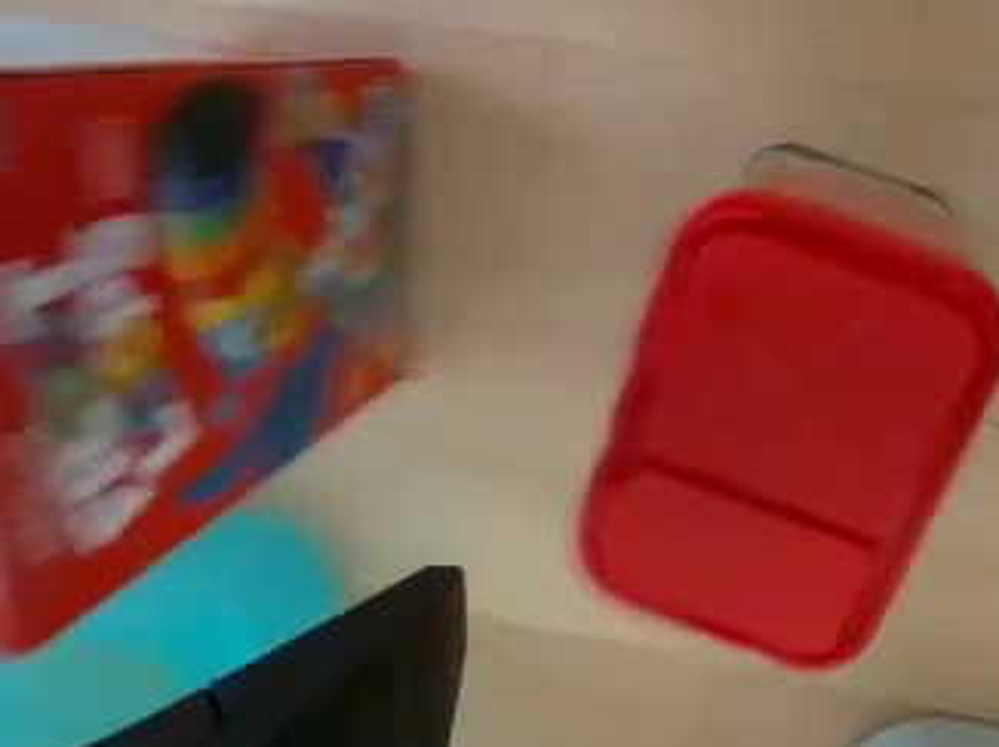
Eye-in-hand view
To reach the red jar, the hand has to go right.
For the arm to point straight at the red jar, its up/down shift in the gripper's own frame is one centimetre up.
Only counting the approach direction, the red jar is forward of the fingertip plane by three centimetres.
